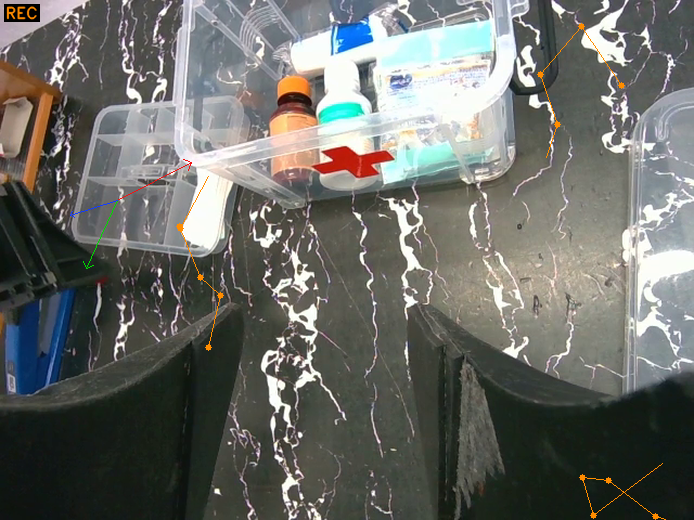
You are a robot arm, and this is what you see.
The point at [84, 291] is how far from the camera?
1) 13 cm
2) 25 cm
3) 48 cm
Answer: 3) 48 cm
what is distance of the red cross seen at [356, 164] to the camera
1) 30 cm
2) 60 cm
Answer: 1) 30 cm
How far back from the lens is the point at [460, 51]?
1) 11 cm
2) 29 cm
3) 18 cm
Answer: 2) 29 cm
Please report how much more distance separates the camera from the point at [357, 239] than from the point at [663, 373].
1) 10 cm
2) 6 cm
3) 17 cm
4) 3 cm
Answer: 1) 10 cm
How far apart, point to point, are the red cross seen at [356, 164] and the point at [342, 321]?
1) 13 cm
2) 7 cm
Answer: 1) 13 cm
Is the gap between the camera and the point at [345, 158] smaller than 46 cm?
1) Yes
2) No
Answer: 1) Yes
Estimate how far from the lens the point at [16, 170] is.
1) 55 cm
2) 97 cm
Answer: 1) 55 cm
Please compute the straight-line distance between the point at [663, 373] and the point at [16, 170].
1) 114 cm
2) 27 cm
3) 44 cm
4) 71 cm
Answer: 4) 71 cm
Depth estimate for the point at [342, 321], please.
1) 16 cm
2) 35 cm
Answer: 2) 35 cm
